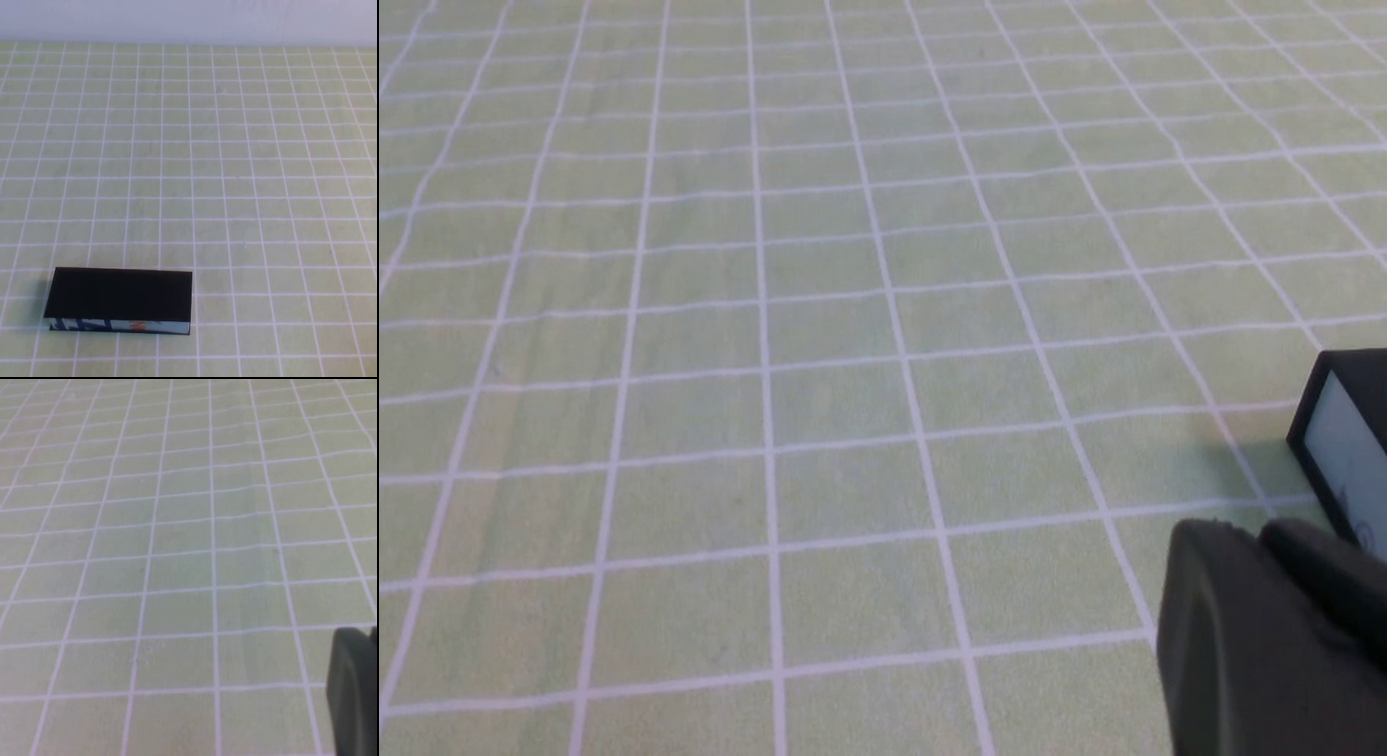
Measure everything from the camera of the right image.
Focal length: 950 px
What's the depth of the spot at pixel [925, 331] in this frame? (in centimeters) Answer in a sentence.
The distance between the camera and the spot at pixel [925, 331] comes out to 35.5 cm.
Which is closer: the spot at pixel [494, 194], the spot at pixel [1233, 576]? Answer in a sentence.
Of the spot at pixel [494, 194] and the spot at pixel [1233, 576], the lower depth value goes to the spot at pixel [1233, 576].
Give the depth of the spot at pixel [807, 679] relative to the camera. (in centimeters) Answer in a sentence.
From the lens, the spot at pixel [807, 679] is about 24.9 cm away.
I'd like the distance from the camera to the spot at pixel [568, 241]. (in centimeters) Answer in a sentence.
In this image, the depth of the spot at pixel [568, 241] is roughly 40.1 cm.
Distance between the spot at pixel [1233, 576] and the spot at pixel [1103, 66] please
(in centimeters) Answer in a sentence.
distance from the spot at pixel [1233, 576] to the spot at pixel [1103, 66] is roughly 47.4 cm
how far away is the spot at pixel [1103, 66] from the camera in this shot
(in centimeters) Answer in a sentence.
The image puts the spot at pixel [1103, 66] at a depth of 51.4 cm.
